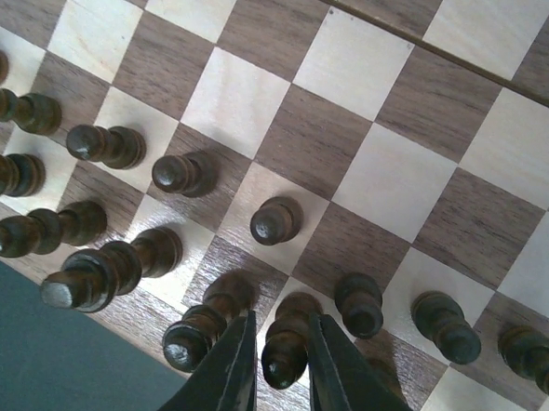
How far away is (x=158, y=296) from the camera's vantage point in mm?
137

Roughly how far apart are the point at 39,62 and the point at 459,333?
0.563 feet

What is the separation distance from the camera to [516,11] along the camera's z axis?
113 millimetres

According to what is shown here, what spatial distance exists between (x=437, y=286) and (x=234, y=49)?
106 mm

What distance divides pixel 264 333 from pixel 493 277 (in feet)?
0.261

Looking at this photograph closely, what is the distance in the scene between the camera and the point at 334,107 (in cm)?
12.3

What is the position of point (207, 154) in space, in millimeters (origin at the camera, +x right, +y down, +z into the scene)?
(-24, -18, 131)

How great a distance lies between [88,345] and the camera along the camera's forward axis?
0.169 m

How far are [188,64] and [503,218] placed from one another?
4.68 inches

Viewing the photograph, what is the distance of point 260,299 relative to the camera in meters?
0.131

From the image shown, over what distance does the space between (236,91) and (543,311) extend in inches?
4.92

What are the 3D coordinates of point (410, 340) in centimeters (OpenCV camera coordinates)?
(4.6, 4.6, 12.3)

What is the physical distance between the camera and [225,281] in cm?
13.0

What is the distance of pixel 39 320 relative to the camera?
17.2cm

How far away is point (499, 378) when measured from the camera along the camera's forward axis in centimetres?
12.0

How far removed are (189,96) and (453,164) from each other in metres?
0.093

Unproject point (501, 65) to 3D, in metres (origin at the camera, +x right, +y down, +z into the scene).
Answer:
(0.071, -0.044, 0.114)

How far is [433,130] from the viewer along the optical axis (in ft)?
0.389
